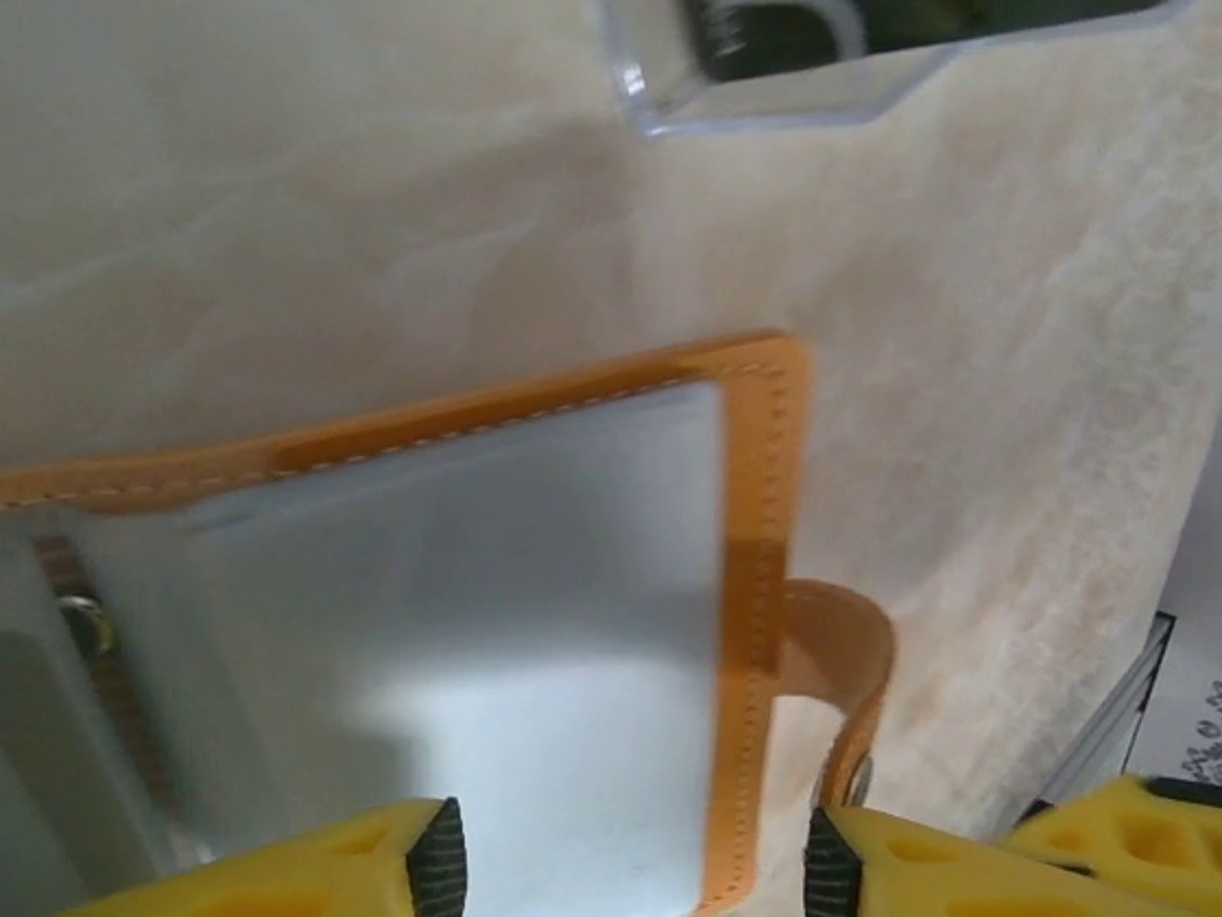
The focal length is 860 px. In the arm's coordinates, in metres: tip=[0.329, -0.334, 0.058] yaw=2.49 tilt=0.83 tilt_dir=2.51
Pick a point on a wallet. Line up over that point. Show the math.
Wallet: at (516, 601)
Where the gripper would land: (467, 727)
Gap right in the picture ≈ 0.009 m
Gap up in the picture ≈ 0.016 m
Picture right, in the arm's axes = (cos(yaw), sin(yaw)) = (cos(2.49), sin(2.49)) = (-0.795, 0.606)
Picture up, in the arm's axes = (-sin(yaw), cos(yaw)) = (-0.606, -0.795)
Move = gap right × picture right + gap up × picture up = 0.009 × (-0.795, 0.606) + 0.016 × (-0.606, -0.795) = (-0.017, -0.007) m
New position = tip + move = (0.329, -0.334) + (-0.017, -0.007) = (0.312, -0.341) m
Length of the move = √((-0.017)² + (-0.007)²) = 0.018 m
Already lined up (within 0.02 m)? 0.018 < 0.02, so yes
